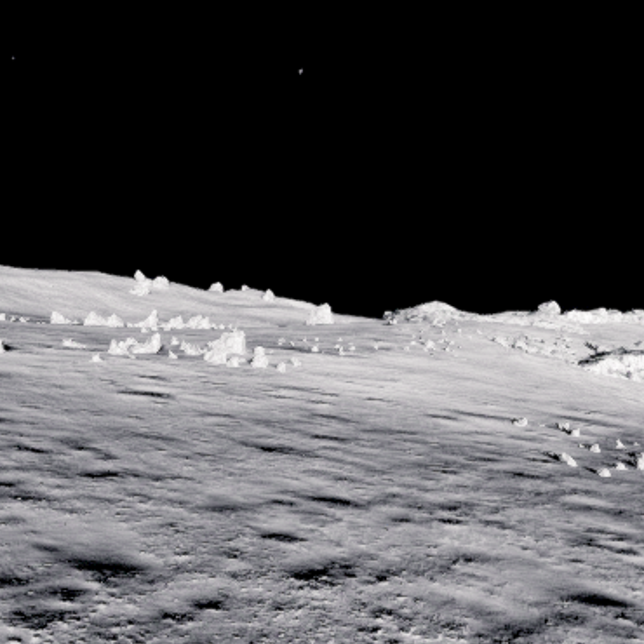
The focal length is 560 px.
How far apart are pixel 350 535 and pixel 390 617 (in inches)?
83.9

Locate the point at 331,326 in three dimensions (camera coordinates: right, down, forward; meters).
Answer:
(0.82, 0.34, 48.99)

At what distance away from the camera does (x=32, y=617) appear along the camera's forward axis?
16.1 ft

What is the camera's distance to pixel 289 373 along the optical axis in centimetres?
2437

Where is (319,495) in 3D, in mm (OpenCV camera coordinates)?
(-49, 2897, 9592)

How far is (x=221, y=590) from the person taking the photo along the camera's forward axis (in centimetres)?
588

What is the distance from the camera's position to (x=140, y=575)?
5.95 meters

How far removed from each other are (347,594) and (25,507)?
13.9 feet

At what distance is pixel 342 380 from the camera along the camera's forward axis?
24332 millimetres

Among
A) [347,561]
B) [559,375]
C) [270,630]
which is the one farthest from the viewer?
[559,375]

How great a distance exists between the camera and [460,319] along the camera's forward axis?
60034mm

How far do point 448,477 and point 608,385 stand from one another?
106ft

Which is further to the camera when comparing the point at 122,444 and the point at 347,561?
the point at 122,444

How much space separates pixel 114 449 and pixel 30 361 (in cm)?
1159

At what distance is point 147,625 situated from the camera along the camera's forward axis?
199 inches

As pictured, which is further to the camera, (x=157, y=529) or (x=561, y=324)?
(x=561, y=324)

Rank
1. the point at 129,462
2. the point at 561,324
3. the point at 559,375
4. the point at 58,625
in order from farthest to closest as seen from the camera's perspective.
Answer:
the point at 561,324, the point at 559,375, the point at 129,462, the point at 58,625

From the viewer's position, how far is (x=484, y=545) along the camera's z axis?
836cm

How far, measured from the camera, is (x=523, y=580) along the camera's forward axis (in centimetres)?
732

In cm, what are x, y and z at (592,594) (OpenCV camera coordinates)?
(337, 339, 723)

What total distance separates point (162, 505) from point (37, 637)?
11.2 feet

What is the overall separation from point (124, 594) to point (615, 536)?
8.10 meters

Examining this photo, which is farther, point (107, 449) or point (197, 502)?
point (107, 449)
